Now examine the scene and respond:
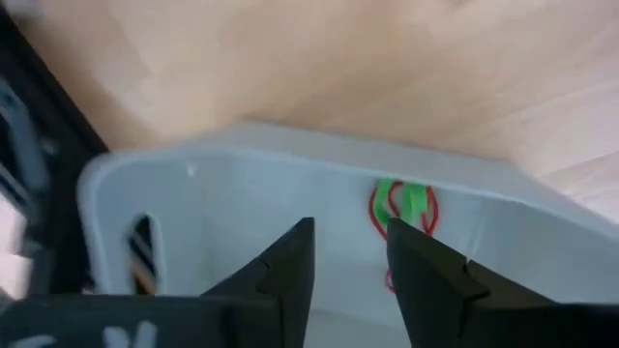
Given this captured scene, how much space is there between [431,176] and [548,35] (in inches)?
3.47

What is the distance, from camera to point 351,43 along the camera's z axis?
15.2cm

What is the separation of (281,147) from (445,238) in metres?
0.12

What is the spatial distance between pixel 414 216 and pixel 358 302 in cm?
7.7

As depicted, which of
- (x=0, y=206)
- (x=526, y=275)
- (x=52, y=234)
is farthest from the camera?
(x=0, y=206)

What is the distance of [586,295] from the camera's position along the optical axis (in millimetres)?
185

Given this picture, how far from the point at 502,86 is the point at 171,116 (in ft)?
0.58

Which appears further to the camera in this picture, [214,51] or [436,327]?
[214,51]

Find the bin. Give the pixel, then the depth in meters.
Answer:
(222,193), 0.197 meters

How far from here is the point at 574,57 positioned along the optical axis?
139 millimetres

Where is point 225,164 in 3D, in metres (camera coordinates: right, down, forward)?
(-0.052, -0.008, 0.189)

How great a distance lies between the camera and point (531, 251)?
7.09 inches

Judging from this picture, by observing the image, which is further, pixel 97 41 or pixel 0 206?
pixel 0 206

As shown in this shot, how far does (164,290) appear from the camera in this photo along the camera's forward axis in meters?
0.16

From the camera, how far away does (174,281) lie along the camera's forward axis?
0.556ft

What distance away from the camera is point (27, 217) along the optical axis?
164 millimetres

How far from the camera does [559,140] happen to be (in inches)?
6.06

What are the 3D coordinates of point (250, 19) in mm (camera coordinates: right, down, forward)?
(-31, -78, 155)
